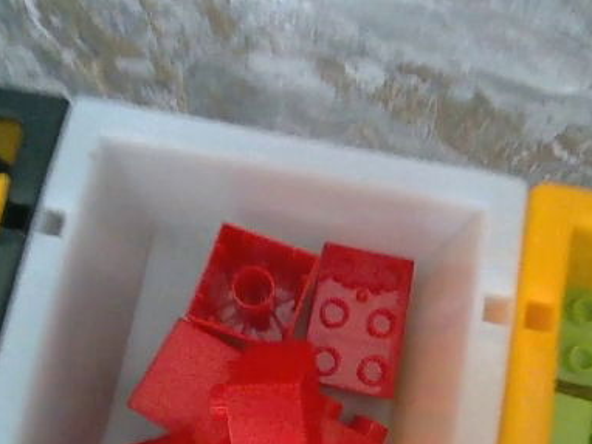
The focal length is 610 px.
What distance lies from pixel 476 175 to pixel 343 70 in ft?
0.361

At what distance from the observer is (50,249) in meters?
0.147

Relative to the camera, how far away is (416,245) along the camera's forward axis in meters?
0.188

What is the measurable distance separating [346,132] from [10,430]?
0.162m

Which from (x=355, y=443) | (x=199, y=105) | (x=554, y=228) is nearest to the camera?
(x=554, y=228)

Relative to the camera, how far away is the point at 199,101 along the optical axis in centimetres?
24.5

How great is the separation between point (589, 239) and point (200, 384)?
116 mm

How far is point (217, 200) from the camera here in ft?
0.599

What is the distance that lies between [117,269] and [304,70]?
115 mm

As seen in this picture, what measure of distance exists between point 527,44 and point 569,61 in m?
0.018

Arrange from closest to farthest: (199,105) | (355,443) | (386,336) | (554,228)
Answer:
(554,228) < (355,443) < (386,336) < (199,105)

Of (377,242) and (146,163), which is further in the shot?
(377,242)

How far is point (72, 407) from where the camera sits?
0.545 ft

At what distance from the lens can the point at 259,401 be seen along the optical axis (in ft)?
0.487

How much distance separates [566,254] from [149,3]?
0.194 meters

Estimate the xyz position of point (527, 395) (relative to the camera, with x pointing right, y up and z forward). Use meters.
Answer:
(0.054, -0.040, 0.140)

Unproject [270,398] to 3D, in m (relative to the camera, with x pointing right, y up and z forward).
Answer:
(-0.006, -0.044, 0.148)

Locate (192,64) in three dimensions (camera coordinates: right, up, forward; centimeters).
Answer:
(-4.2, 6.4, 25.0)

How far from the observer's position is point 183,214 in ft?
0.664

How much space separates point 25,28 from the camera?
0.253 m

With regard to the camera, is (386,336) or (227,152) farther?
(386,336)

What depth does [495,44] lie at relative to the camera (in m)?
0.256
